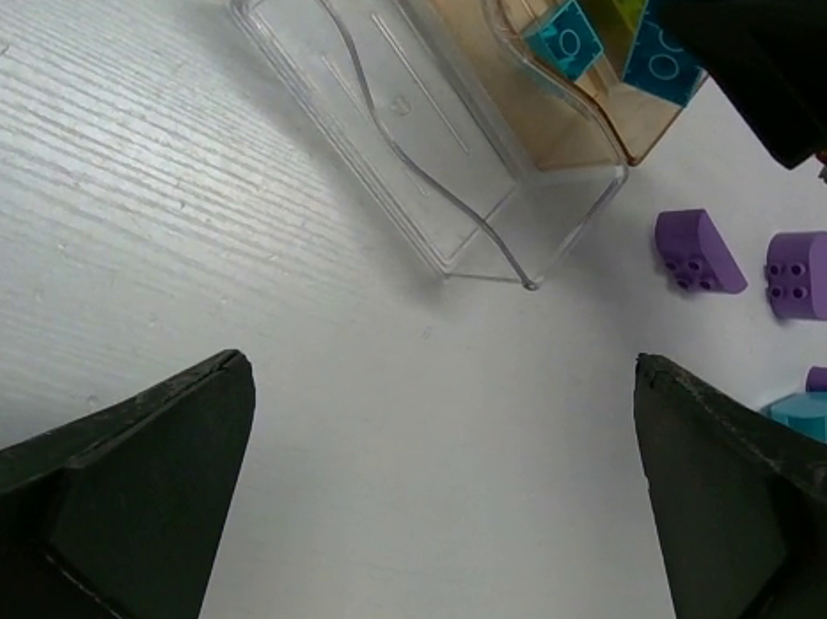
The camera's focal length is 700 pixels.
Q: With image rows numbered from the top starting at zero, is the row number of the half-round purple lego located at (804,284) smaller than that of the cyan lego located at (563,39)?
A: no
Q: If a text caption were centered exactly between the half-round purple lego located at (804,284) and the cyan lego located at (563,39), on which side of the caption would the half-round purple lego located at (804,284) be: right or left?
A: right
Q: If the cyan lego located at (563,39) got shoved away from the half-round purple lego located at (804,284), would it move to the right from the camera's view?
A: no
